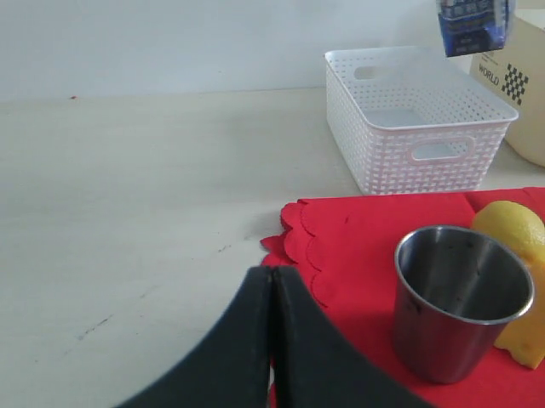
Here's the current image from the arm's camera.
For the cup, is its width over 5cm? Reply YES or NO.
YES.
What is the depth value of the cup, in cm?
About 29.0cm.
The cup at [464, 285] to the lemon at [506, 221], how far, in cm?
About 7.5cm.
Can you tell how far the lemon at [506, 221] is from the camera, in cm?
About 32.8cm.
